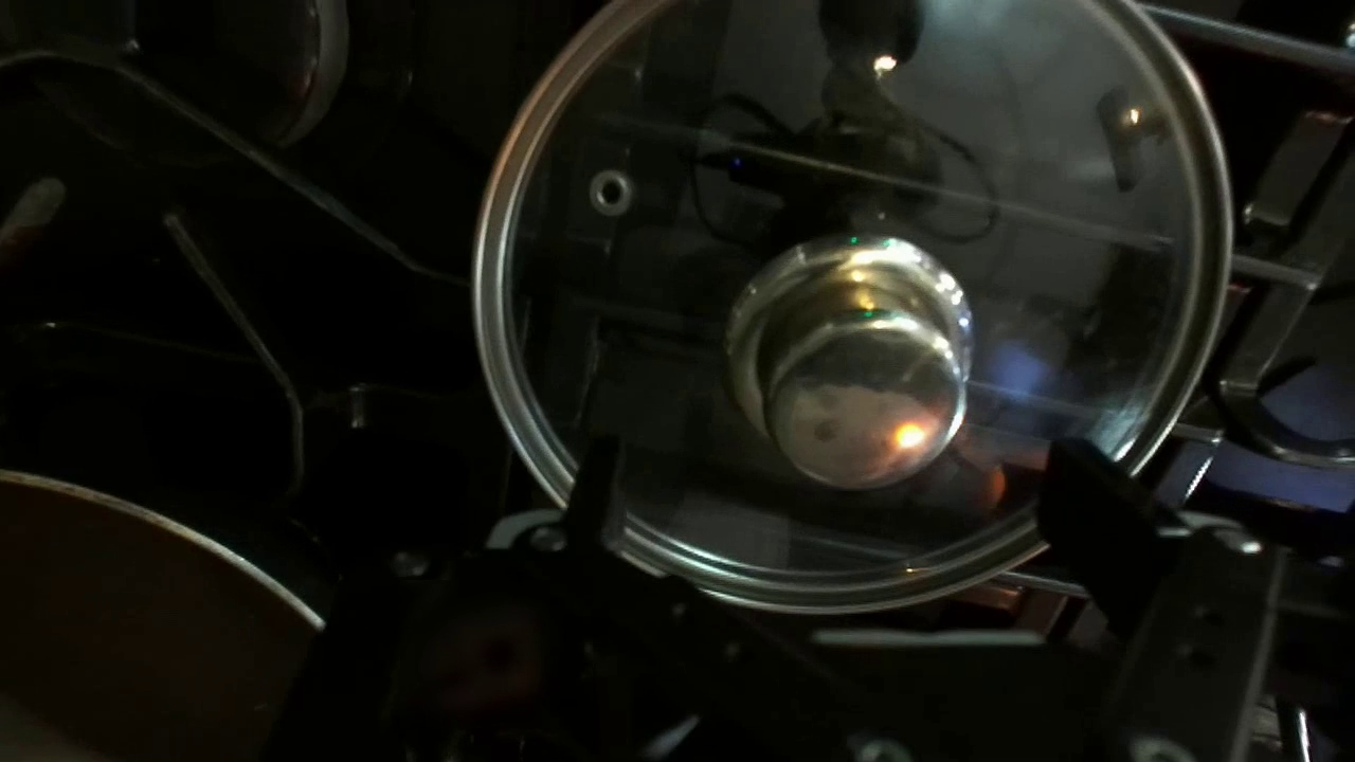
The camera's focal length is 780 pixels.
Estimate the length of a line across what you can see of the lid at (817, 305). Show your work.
Physical size ≈ 19.7 cm
Endpoints: (476, 305), (1221, 305)
Apparent size = 1221 − 476 = 745 px
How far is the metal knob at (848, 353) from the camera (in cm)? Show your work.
Physical size ≈ 5.8 cm
Endpoints: (848, 238), (848, 488)
Apparent size = 488 − 238 = 250 px
Depth = focal length × physical size ÷ apparent size = 780 × 5.8 ÷ 250 = 18.1 cm
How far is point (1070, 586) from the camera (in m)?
0.286
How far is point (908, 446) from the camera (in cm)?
17.6
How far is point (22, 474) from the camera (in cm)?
19.8
